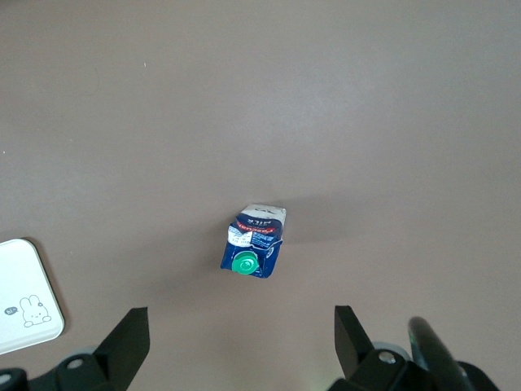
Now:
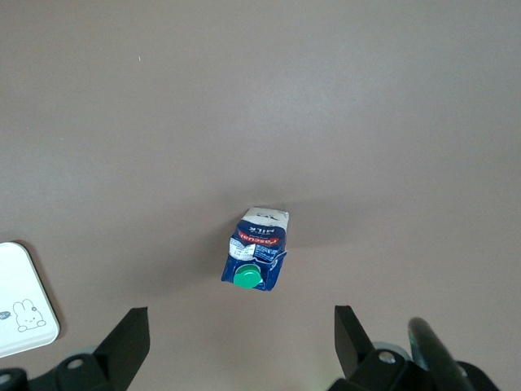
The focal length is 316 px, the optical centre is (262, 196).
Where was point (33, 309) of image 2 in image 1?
[39, 304]
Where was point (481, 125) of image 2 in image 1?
[468, 124]
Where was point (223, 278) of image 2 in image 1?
[222, 266]
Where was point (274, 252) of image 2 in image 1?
[270, 239]
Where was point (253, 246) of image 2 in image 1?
[250, 233]
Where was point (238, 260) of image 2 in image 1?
[236, 246]
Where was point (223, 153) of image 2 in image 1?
[223, 152]
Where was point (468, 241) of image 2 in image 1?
[459, 236]
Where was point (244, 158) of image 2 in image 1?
[243, 157]
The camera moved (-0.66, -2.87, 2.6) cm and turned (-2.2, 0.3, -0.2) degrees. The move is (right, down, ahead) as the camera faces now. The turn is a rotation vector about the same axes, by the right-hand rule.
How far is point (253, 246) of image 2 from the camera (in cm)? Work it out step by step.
Match in image 1: (250, 233)
Lens distortion: small
With the camera's turn undone = (250, 233) rotated by (2.2, -0.3, 0.2) degrees = (248, 221)
Disparity in y = 221 − 246 = -25 px
Pixels from centre = 221 − 196 = 25 px
Depth = (focal length × move down − pixels from centre × move ahead) ÷ disparity = (316 × (-2.87) − 25 × 2.6) ÷ (-25) = (-906.92 − 65) ÷ (-25) = -971.92 ÷ (-25) = 38.9 cm
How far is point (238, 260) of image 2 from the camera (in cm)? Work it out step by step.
Match in image 1: (236, 246)
Lens distortion: small
With the camera's turn undone = (236, 246) rotated by (2.2, -0.3, 0.2) degrees = (234, 234)
Disparity in y = 234 − 260 = -26 px
Pixels from centre = 234 − 196 = 38 px
Depth = (focal length × move down − pixels from centre × move ahead) ÷ disparity = (316 × (-2.87) − 38 × 2.6) ÷ (-26) = (-906.92 − 98.8) ÷ (-26) = -1005.72 ÷ (-26) = 38.7 cm
